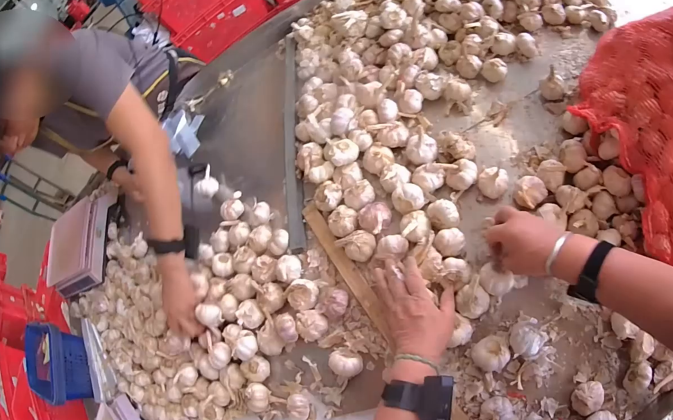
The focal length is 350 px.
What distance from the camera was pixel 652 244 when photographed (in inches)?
12.59

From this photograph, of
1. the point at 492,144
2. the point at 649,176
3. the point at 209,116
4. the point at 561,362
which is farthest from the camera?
the point at 209,116

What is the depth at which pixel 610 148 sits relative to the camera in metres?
0.397

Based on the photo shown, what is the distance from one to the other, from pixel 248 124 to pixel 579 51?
0.811 m

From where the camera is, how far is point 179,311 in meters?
0.569

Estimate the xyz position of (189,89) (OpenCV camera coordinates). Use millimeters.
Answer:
(-455, -354, 925)

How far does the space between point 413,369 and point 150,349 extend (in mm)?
557

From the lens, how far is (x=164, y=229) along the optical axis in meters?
0.551

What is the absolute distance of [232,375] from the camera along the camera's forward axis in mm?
560

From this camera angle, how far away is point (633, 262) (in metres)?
0.252

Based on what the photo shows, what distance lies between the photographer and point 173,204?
1.826ft

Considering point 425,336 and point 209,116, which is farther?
point 209,116

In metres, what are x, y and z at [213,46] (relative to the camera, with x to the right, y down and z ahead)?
(-0.780, -0.972, 1.833)

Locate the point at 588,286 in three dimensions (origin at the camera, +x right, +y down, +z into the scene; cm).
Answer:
(27.5, 8.8, 30.0)

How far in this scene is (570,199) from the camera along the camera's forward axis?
0.412 metres

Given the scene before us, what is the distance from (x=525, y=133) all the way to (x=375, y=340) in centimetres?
44.4

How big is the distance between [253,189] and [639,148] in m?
0.731

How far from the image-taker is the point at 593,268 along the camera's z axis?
295 mm

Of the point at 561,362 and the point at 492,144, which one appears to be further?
the point at 492,144

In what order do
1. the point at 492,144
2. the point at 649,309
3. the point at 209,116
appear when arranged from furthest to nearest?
the point at 209,116, the point at 492,144, the point at 649,309

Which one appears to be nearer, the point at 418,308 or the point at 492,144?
the point at 418,308

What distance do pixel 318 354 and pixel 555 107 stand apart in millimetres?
616

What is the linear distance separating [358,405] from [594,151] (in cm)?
56.6
